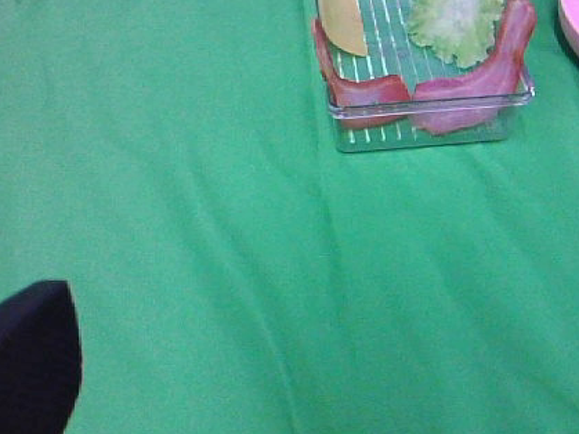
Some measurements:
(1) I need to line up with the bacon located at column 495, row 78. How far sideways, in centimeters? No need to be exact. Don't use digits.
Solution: Right eleven centimetres
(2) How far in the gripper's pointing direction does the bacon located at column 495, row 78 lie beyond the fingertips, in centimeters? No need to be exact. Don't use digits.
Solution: Thirty-five centimetres
